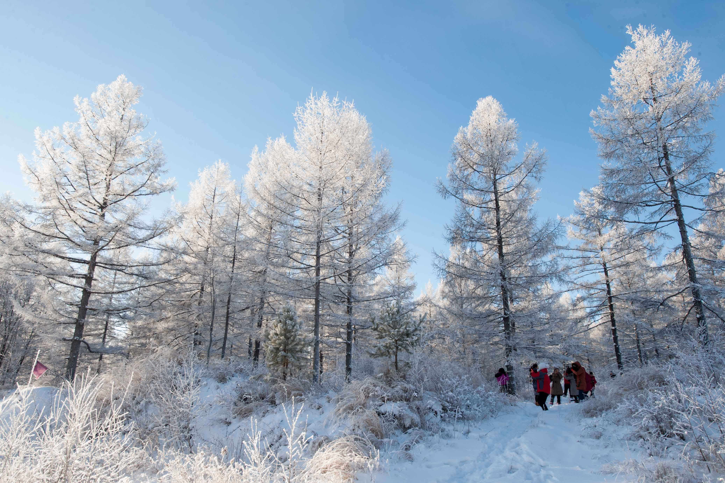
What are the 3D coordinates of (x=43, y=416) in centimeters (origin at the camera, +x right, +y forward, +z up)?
(-688, 728, -376)

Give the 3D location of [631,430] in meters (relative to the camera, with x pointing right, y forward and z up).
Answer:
(4.37, 5.48, -3.06)

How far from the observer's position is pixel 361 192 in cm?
1258

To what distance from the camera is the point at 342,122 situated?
12742 millimetres

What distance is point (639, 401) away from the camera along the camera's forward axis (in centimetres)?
634

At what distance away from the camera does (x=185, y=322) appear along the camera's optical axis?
19109 mm

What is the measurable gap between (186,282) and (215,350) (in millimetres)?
4690

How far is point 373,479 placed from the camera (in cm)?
429

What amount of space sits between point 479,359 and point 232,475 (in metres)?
12.6

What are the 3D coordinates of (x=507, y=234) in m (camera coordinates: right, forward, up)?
(5.65, 13.18, 0.27)

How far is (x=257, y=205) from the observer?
1883 centimetres

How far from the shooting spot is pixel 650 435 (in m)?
5.08

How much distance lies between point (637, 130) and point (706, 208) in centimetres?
319

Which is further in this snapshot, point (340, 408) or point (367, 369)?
point (367, 369)

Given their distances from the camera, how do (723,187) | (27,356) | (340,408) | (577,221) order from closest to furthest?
(340,408) < (723,187) < (577,221) < (27,356)

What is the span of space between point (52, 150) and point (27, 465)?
12.1 m

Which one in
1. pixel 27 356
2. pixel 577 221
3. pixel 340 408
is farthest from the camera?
pixel 27 356

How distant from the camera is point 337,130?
12.3 m

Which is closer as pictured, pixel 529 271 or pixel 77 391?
pixel 77 391

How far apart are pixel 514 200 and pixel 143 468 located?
43.0 ft

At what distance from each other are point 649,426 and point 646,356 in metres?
20.0

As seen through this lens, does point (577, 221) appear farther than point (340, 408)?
Yes

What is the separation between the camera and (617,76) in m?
12.5
